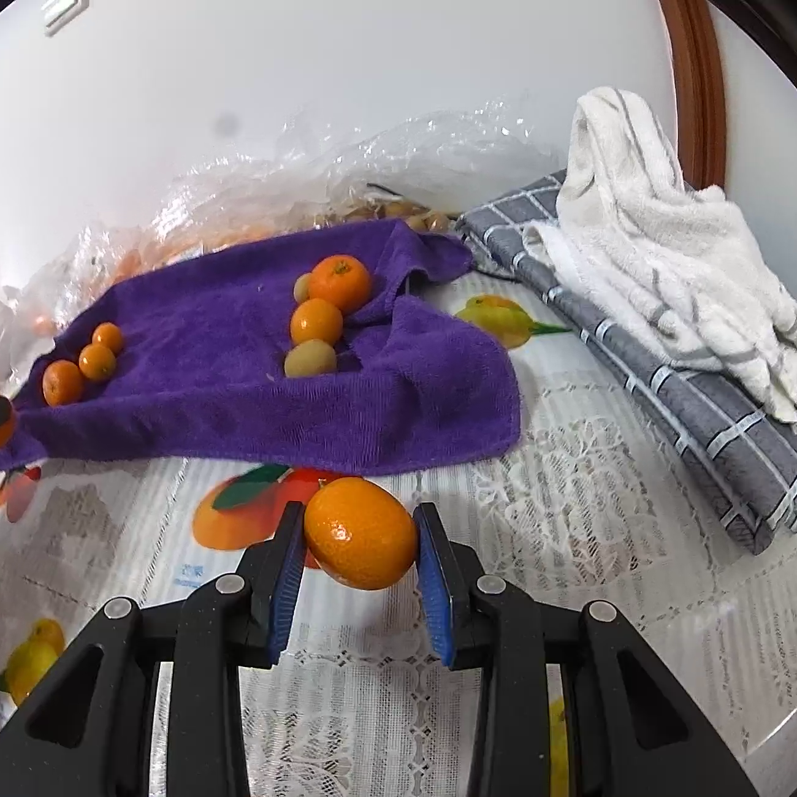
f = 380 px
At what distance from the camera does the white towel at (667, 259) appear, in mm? Depth: 137 millimeters.
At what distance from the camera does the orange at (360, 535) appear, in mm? Depth: 96 millimeters.
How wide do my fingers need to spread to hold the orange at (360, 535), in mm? Approximately 35 millimeters.
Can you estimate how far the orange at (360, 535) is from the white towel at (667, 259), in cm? 20.3 centimeters or so.
